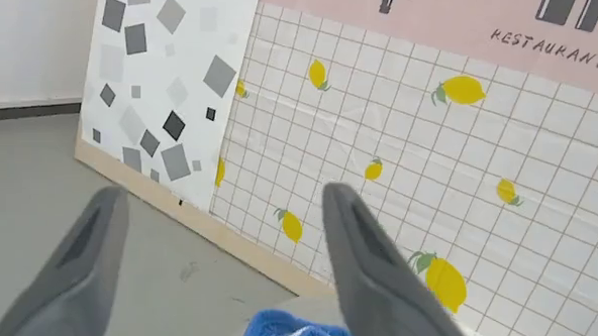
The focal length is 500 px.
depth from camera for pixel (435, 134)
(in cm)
It's roughly 98.5 centimeters from the lens.

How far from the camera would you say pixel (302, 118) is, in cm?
I'd estimate 111.0 centimeters.

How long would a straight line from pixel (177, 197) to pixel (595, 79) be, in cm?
Approximately 96.8 centimeters.

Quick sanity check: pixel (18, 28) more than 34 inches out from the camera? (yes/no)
yes

